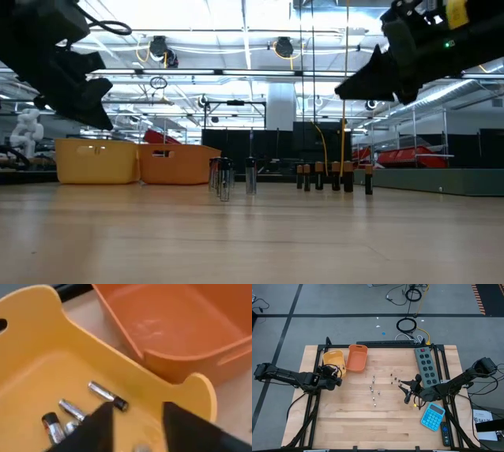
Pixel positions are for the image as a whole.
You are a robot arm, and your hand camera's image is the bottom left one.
**Is the orange bin at (195,303) right of the gripper or left of it?**
right

**Along the approach direction, how far is the orange bin at (195,303) past the fingertips (centimeters)?**
21.5 cm

